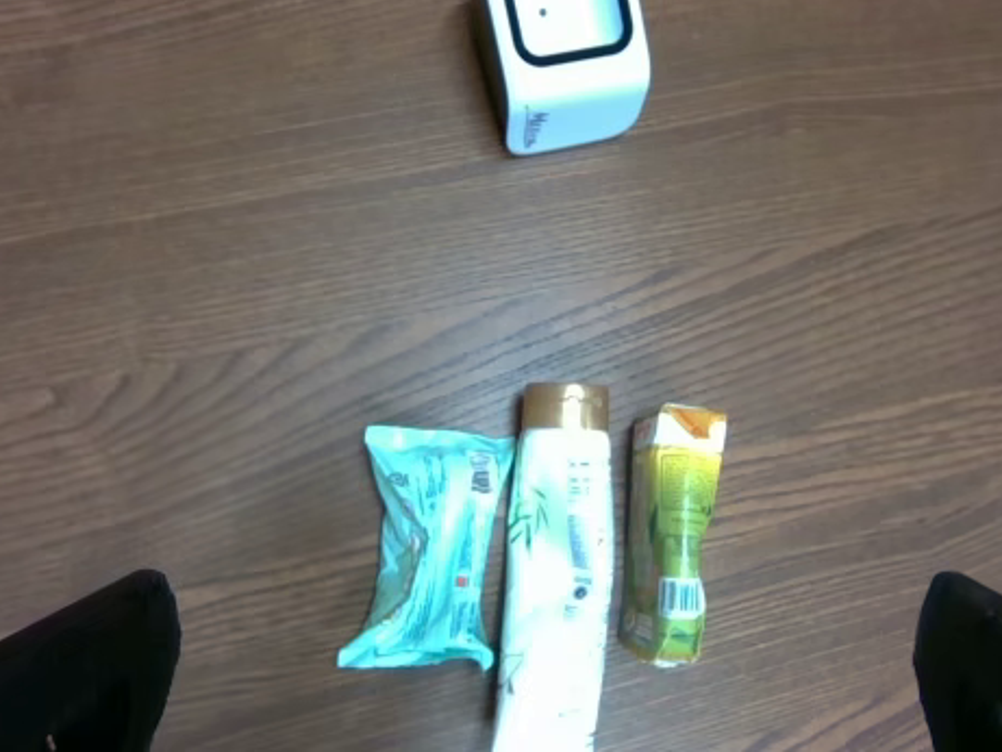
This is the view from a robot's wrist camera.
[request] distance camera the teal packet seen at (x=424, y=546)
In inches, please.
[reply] 14.7 inches
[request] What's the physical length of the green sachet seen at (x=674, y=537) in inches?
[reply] 5.3 inches
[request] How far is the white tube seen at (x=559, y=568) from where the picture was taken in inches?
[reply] 14.5 inches
